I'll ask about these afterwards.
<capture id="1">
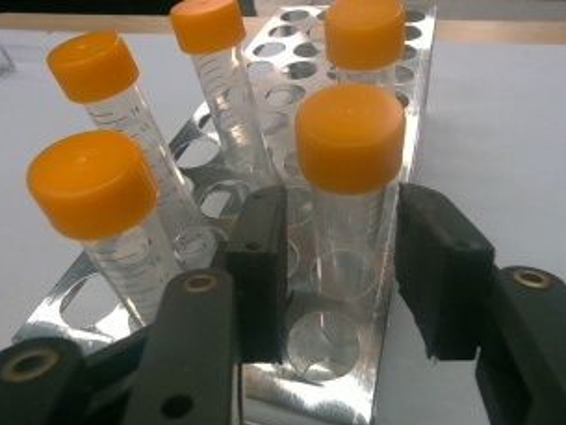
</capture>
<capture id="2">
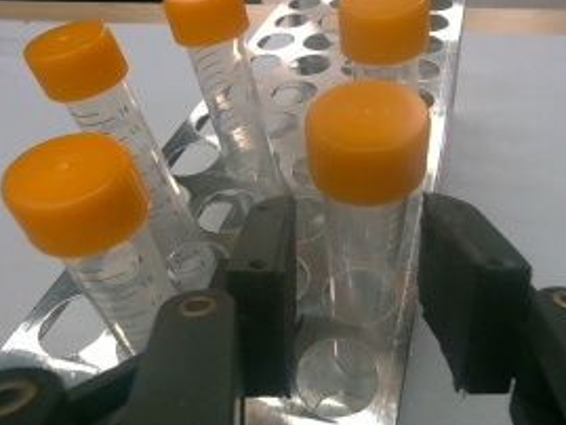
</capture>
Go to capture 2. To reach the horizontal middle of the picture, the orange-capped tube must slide right.
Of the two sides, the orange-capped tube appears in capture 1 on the left.
